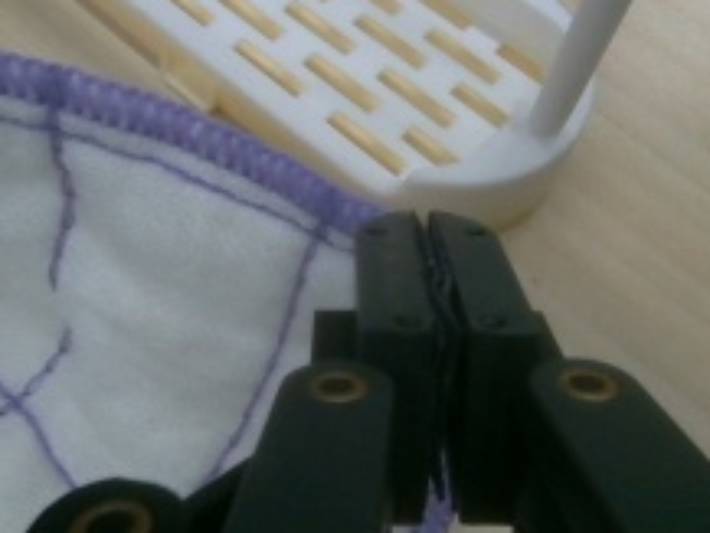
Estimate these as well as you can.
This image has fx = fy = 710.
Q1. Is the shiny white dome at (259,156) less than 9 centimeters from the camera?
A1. not in frame

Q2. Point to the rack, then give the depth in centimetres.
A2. (315,11), 17.8 centimeters

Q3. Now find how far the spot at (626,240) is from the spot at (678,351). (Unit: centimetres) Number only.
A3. 2.8

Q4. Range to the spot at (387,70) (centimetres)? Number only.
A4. 17.1

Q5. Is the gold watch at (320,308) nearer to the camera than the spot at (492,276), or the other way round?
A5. no gold watch in this image

